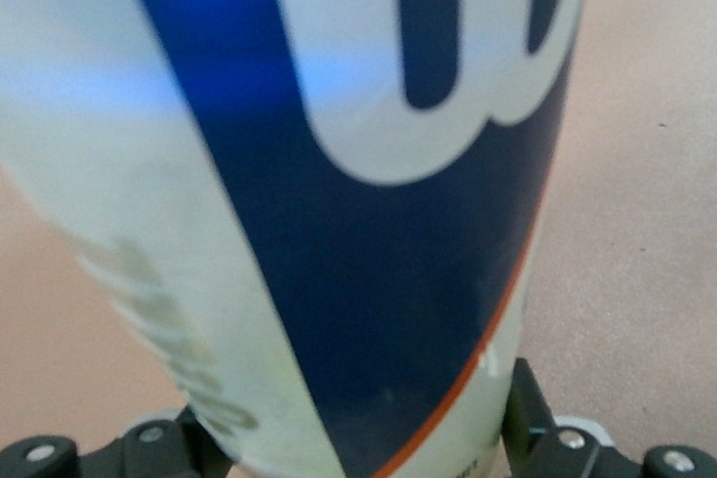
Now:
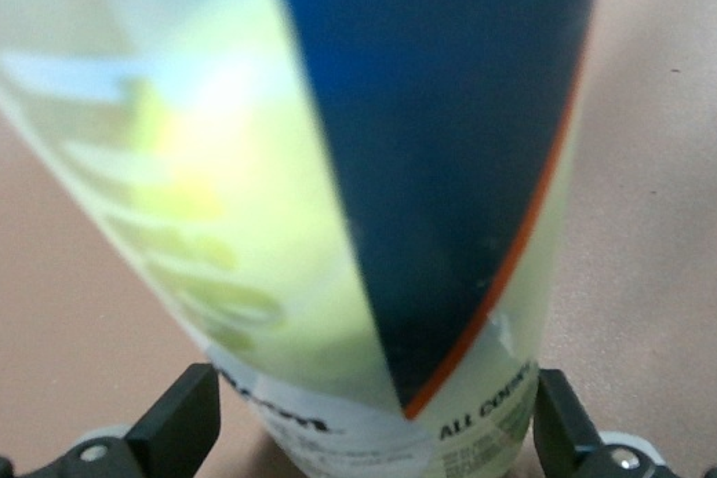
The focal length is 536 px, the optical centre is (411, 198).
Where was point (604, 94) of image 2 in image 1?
[595, 150]
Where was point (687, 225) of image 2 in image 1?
[674, 281]
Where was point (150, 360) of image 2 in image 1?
hidden
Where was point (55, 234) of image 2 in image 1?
[87, 300]
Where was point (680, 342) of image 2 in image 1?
[668, 398]
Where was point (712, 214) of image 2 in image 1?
[697, 270]
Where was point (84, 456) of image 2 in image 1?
on the gripper
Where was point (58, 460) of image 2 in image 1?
on the gripper
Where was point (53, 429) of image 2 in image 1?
out of view
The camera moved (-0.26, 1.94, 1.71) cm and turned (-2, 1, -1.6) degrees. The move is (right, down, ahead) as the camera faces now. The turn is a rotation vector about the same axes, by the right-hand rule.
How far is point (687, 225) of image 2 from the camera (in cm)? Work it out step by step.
Same point in image 1: (674, 281)
Lens distortion: small
Corrected for the turn = (674, 281) rotated by (2, -1, 1.6) degrees = (659, 268)
Shift in y = 268 - 225 = 43 px
Pixels from centre = 268 - 198 = 70 px
Depth = (focal length * move down - pixels from centre * move ahead) / shift = (536 * 1.94 - 70 * 1.71) / 43 = (1039.84 - 119.7) / 43 = 920.14 / 43 = 21.4 cm
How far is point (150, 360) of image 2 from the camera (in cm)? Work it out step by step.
Same point in image 1: hidden, so can't triangulate
Estimated depth: about 18.7 cm
